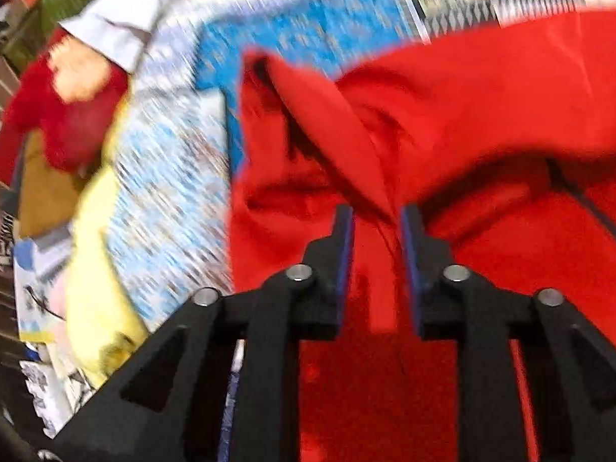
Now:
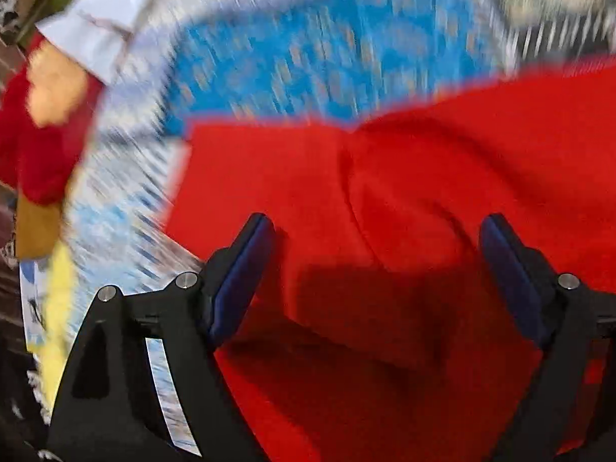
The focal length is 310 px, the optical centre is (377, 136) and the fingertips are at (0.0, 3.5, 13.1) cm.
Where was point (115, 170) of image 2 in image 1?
[161, 107]
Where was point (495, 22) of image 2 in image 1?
[415, 14]
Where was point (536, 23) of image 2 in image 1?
[445, 12]
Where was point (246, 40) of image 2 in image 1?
[249, 34]
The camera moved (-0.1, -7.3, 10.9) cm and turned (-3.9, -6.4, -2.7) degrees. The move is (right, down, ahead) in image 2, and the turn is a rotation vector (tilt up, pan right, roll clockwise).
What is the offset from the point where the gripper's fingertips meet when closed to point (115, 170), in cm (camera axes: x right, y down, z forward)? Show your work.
Match in image 1: (161, 107)
Lens distortion: too large to triangulate
Depth: about 14.8 cm
Right of the camera: about -17.2 cm
Down from the camera: about 2.3 cm
From the fingertips = (right, down, depth) - fingertips = (-17.2, 2.3, 14.8) - (0.0, 3.5, 13.1) = (-17.2, -1.2, 1.7) cm
If I closed now, would that point be between the fingertips? no
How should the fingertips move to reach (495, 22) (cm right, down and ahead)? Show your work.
Match in image 1: (415, 14)
Lens distortion: too large to triangulate
Depth: about 20.5 cm
Right of the camera: about 8.7 cm
Down from the camera: about -8.3 cm
From the fingertips = (right, down, depth) - fingertips = (8.7, -8.3, 20.5) - (0.0, 3.5, 13.1) = (8.7, -11.8, 7.4) cm
If I closed now, would that point be between the fingertips? no
